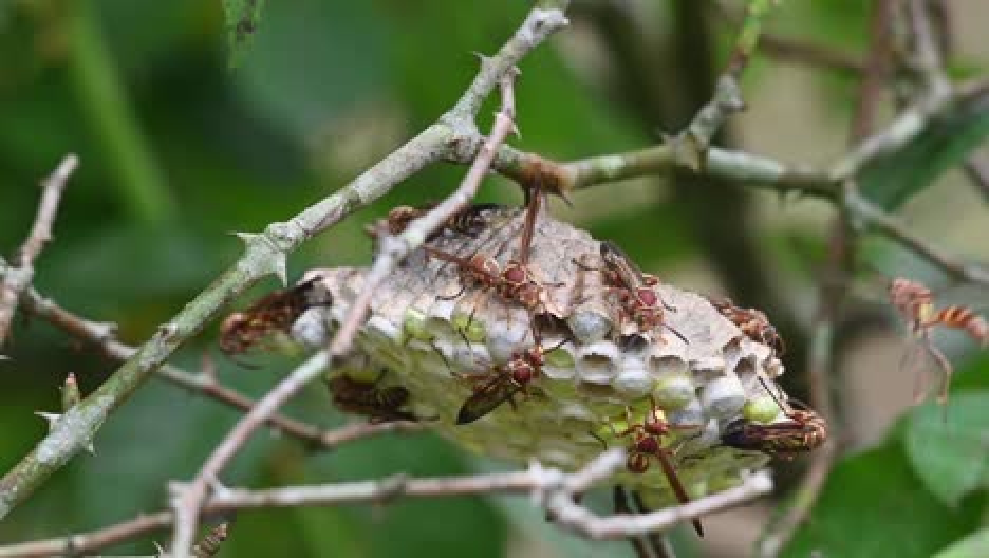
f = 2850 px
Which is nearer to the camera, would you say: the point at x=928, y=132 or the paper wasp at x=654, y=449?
the paper wasp at x=654, y=449
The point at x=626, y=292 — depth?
41.7 cm
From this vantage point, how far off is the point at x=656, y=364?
41.4 cm
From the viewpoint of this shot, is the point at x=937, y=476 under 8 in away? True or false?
false
